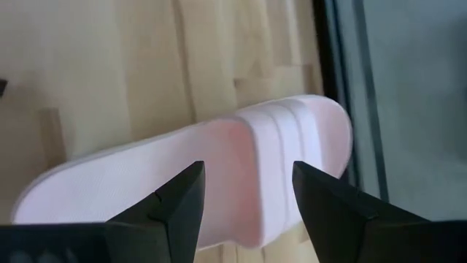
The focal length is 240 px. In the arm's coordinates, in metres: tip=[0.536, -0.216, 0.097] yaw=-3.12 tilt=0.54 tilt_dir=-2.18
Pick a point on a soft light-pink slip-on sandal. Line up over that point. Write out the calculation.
Soft light-pink slip-on sandal: pixel (249, 143)
Spot straight below the gripper: (221, 162)
Error right in the picture ~ 0.010 m
Error up in the picture ~ 0.012 m
Picture right, in the arm's axes = (cos(yaw), sin(yaw)) = (cos(-3.12), sin(-3.12)) = (-1.000, -0.022)
Picture up, in the arm's axes = (-sin(yaw), cos(yaw)) = (0.022, -1.000)
Move = error right * picture right + error up * picture up = 0.010 * (-1.000, -0.022) + 0.012 * (0.022, -1.000) = (-0.010, -0.012) m
Goal = tip + move = (0.536, -0.216) + (-0.010, -0.012) = (0.526, -0.228) m
Distance to move = sqrt((-0.010)**2 + (-0.012)**2) = 0.016 m
Lined up to begin with (within 0.02 m)? 0.016 < 0.02, so yes
